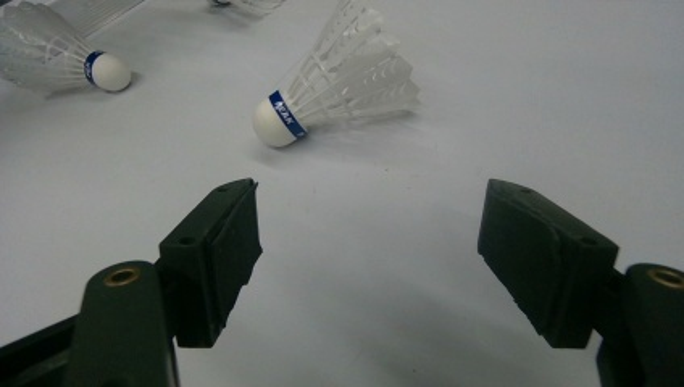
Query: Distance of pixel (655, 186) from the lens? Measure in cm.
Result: About 13.5 centimeters
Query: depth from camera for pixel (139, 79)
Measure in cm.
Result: About 26.6 centimeters
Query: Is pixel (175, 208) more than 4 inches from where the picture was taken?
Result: Yep
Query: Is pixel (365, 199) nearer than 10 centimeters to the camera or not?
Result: Nope
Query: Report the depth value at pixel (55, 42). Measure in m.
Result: About 0.245 meters
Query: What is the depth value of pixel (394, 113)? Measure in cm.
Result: About 18.8 centimeters
